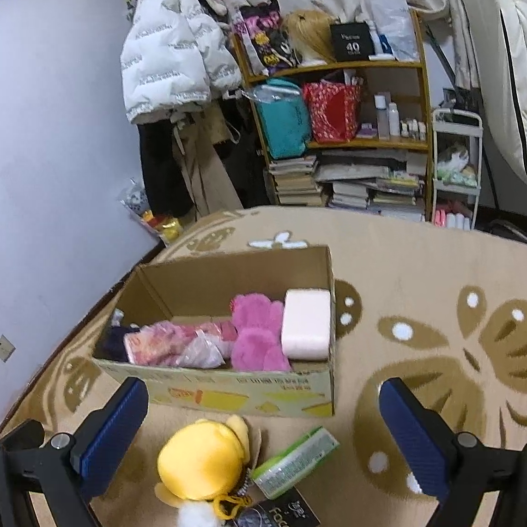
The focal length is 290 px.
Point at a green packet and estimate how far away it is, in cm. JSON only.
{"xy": [295, 462], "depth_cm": 20.4}
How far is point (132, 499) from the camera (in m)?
0.235
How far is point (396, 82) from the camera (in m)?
0.842
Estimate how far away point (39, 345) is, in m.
0.950
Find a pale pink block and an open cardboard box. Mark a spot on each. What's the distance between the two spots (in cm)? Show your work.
Pale pink block: at (306, 323), depth ≈ 29.4 cm
Open cardboard box: at (246, 399), depth ≈ 25.6 cm
Offset across the image ≈ 9.2 cm
Depth offset = 29.4 − 25.6 = 3.8 cm
Total distance = √(offset across the image² + depth offset²) = √(9.2² + 3.8²) = 10.0 cm
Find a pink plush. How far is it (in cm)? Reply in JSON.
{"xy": [258, 332], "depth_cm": 30.4}
